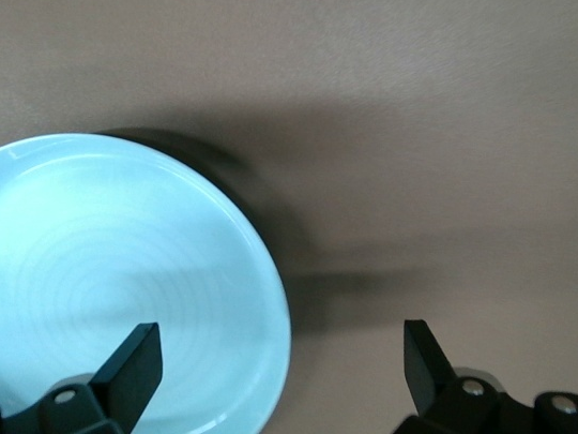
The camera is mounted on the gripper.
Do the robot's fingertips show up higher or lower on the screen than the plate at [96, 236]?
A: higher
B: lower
B: lower
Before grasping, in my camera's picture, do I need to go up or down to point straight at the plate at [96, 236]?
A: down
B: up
B: up
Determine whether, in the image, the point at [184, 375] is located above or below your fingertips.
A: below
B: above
A: below
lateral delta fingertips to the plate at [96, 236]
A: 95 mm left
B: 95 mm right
A: 95 mm left
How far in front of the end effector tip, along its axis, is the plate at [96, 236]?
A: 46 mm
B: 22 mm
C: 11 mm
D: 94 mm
A: 46 mm
